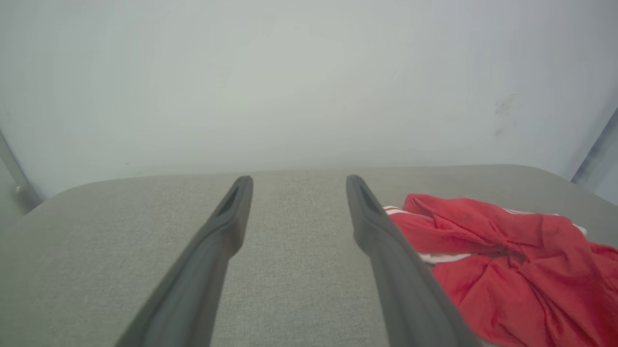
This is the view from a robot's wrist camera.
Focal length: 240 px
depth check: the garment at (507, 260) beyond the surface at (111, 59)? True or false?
False.
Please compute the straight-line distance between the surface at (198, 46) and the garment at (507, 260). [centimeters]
64.2 centimeters.
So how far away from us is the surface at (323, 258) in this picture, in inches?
11.0 inches.
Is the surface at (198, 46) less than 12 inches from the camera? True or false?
False.
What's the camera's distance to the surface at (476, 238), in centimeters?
24.7 centimeters.
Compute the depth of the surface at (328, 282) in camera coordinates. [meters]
0.251 meters.
